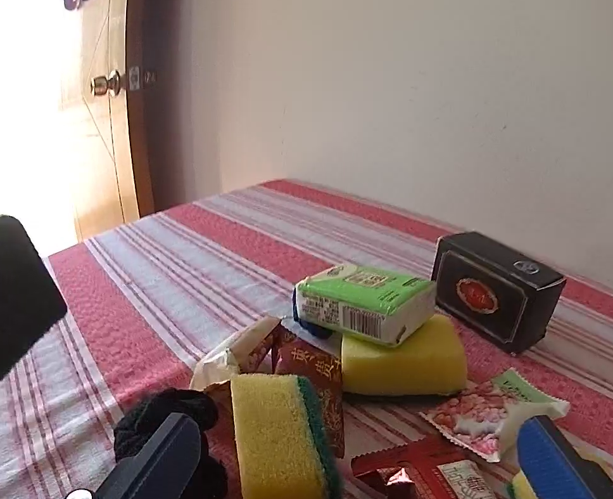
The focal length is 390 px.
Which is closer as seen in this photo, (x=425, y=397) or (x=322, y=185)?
(x=425, y=397)

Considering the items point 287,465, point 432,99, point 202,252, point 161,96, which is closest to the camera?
point 287,465

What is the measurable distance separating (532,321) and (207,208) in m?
0.434

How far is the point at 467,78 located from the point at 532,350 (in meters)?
0.337

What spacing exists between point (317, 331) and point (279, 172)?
20.22 inches

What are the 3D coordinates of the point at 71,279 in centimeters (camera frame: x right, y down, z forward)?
(-24.7, 2.2, 35.7)

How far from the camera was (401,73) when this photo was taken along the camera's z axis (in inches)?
18.85

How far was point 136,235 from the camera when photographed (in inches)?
17.76

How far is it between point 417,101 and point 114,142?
0.804 m

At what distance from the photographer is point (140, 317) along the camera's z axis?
0.941 feet

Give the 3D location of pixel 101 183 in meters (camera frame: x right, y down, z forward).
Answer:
(-0.572, -0.198, 0.979)

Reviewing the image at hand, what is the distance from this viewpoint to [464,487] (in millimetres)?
120

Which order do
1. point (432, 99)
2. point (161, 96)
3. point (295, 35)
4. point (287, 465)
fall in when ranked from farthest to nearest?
point (161, 96) → point (295, 35) → point (432, 99) → point (287, 465)

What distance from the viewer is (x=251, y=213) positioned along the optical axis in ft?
1.664

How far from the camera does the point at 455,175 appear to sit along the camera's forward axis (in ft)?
1.549

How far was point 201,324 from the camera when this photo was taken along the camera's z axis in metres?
0.277

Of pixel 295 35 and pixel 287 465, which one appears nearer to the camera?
pixel 287 465

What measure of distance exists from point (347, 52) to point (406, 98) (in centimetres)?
12.3

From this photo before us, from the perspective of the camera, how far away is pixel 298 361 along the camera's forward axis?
0.195 meters

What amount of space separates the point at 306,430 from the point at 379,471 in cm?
5.5

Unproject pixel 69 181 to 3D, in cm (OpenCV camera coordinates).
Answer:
(-65.2, -20.8, 92.7)

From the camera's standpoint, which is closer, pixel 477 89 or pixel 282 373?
pixel 282 373

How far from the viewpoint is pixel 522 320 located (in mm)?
228
